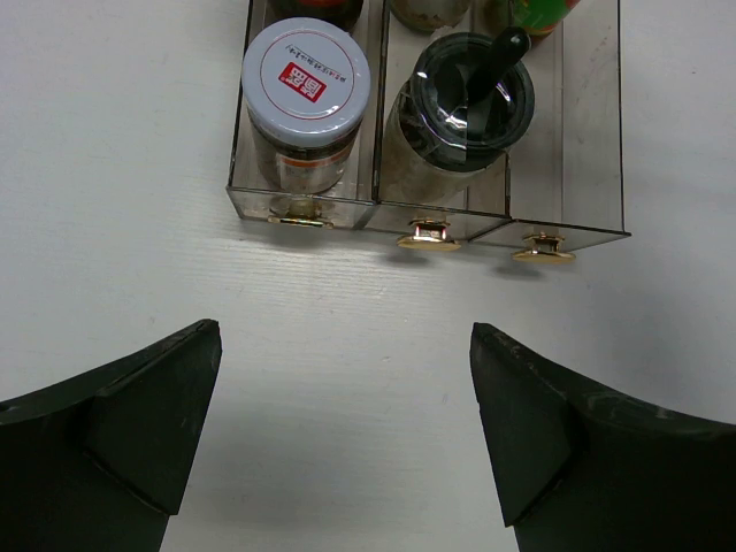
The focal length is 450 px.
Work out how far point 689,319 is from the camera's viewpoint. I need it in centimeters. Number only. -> 35
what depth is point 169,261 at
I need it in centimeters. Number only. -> 29
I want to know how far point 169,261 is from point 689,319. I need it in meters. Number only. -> 0.38
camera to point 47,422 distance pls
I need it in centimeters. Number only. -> 7
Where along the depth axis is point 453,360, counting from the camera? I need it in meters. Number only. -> 0.31
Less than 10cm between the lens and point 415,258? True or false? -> false
